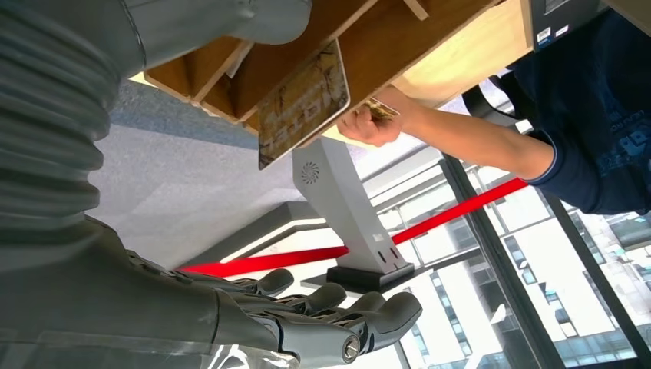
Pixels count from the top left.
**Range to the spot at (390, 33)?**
About 0.16 m

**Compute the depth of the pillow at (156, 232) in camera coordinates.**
The camera can't see the pillow from here.

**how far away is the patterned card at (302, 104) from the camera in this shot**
About 0.15 m

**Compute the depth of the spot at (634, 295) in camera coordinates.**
About 2.62 m

